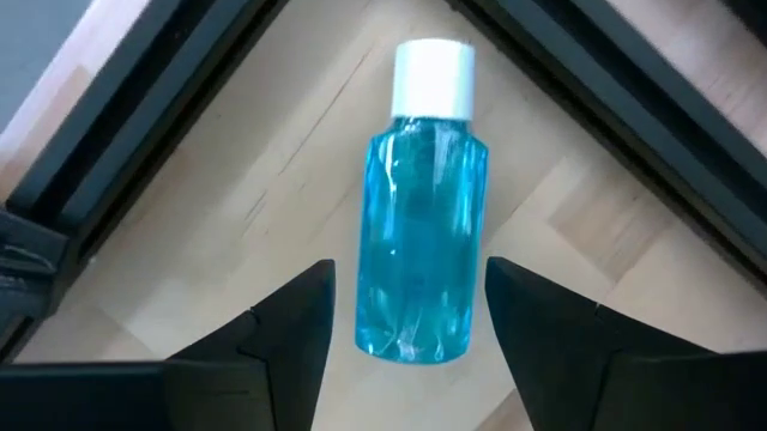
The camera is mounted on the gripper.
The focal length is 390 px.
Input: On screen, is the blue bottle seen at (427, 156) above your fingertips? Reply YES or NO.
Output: YES.
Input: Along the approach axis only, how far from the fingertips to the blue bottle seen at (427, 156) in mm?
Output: 9 mm.
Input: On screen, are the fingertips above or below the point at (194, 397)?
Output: Above.
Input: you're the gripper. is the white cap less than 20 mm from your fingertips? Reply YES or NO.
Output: NO.
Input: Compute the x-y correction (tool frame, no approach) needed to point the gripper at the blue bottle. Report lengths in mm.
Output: Right: 2 mm, up: 33 mm.
